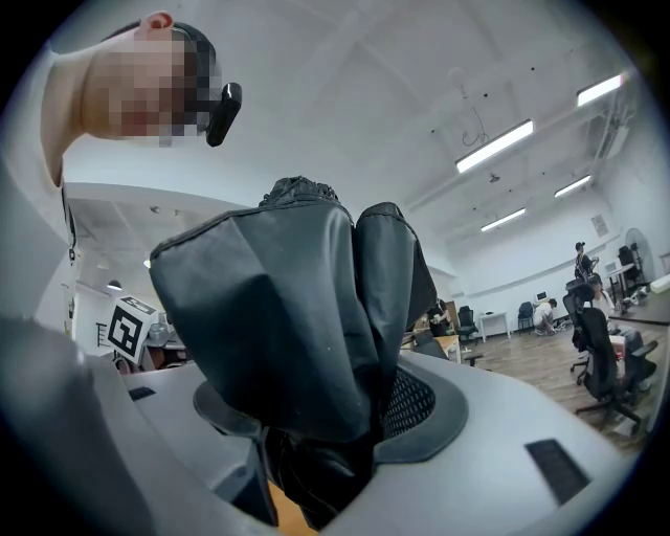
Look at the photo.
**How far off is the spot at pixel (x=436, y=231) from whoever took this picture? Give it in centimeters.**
approximately 415.1 cm

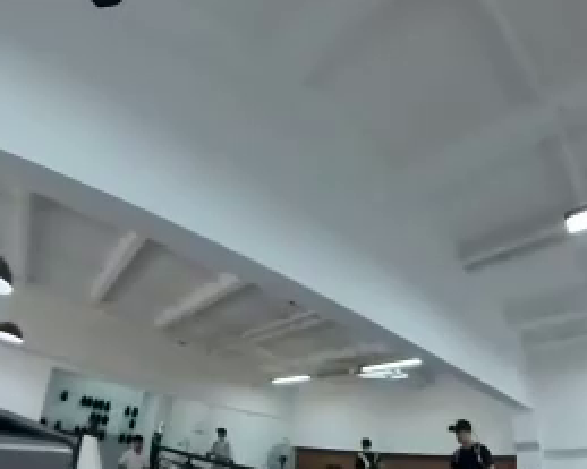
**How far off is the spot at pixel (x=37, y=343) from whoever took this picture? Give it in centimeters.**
approximately 490.0 cm

